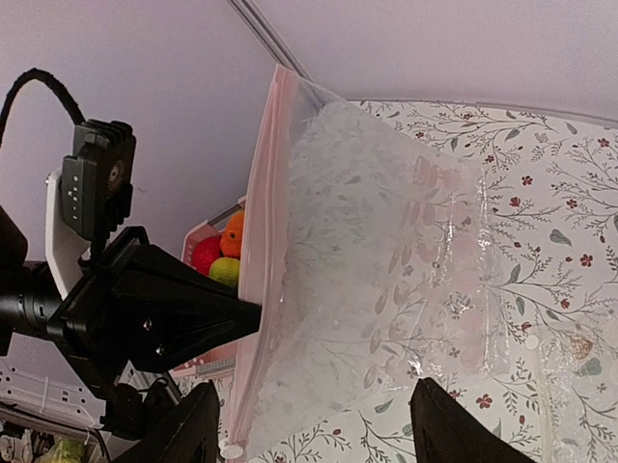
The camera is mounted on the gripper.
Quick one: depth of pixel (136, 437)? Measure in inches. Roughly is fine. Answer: 16 inches
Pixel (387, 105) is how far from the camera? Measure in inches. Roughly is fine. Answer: 25 inches
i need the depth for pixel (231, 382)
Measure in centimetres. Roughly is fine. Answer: 48 centimetres
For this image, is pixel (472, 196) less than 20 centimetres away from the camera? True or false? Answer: false
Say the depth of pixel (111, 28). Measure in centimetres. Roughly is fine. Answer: 45 centimetres
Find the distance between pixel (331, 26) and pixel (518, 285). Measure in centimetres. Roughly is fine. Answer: 55 centimetres
